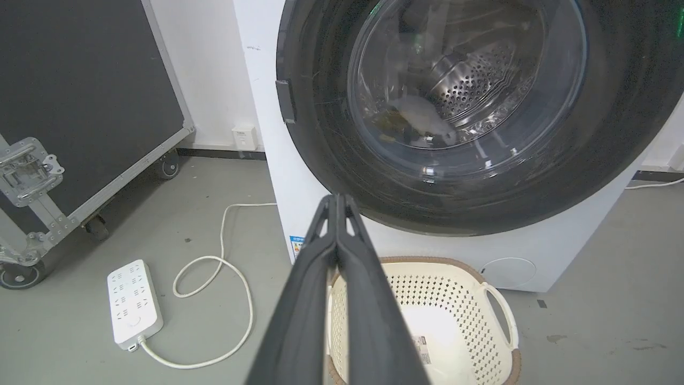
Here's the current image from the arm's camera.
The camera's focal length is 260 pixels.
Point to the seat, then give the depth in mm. I can't find the seat in this picture.
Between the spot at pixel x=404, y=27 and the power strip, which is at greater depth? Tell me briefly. The power strip is farther.
